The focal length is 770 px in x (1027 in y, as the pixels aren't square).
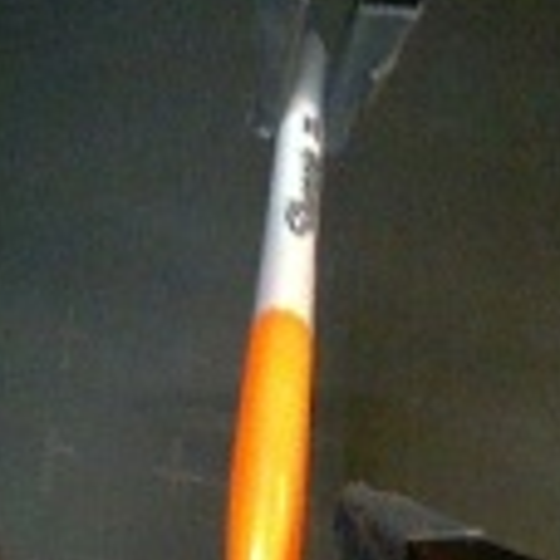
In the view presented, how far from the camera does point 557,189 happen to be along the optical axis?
373mm

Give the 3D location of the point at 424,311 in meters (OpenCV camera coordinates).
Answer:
(0.060, 0.011, 0.342)

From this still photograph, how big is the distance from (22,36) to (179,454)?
0.18 meters

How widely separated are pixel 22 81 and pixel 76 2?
0.146 ft

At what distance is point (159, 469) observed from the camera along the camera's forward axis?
11.97 inches

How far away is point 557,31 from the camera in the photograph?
0.41m

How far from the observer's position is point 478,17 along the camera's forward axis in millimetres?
409

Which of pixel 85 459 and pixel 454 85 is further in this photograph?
pixel 454 85

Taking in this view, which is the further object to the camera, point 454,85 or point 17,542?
point 454,85

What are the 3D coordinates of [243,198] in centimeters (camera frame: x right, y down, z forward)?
(-1.8, -2.7, 35.6)

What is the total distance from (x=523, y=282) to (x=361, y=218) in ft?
0.23

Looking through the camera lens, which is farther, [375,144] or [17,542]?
[375,144]

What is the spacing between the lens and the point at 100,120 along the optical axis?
366mm

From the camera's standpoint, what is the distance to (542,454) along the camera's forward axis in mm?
322

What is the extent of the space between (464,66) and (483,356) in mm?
115

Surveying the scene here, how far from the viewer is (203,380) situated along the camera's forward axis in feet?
1.05

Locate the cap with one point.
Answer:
(272, 493)

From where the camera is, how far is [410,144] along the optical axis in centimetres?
37.5
